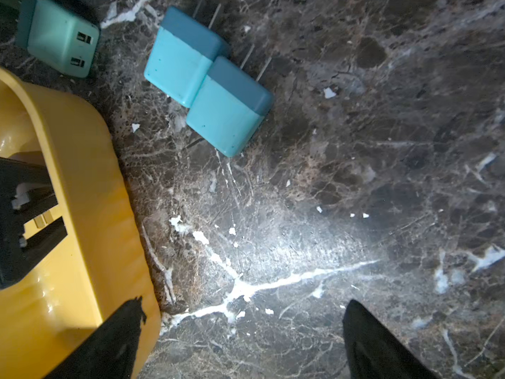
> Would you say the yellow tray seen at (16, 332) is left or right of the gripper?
Looks like left.
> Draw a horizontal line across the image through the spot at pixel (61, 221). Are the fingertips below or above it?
In the image, the fingertips are below the spot at pixel (61, 221).
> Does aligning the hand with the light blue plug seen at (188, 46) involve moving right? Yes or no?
no
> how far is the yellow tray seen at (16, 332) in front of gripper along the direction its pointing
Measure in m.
0.070 metres in the pointing direction.
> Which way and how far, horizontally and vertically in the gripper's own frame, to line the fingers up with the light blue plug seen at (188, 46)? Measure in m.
You'd move 0.033 metres to the left and 0.087 metres up.
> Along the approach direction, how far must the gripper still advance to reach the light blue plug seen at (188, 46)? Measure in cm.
About 10.0 centimetres along the axis.
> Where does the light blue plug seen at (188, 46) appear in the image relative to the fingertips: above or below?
In the image, the light blue plug seen at (188, 46) is above the fingertips.
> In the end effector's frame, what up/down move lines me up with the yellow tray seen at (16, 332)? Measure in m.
For the arm to point straight at the yellow tray seen at (16, 332), its up/down shift in gripper coordinates is 0.136 metres down.
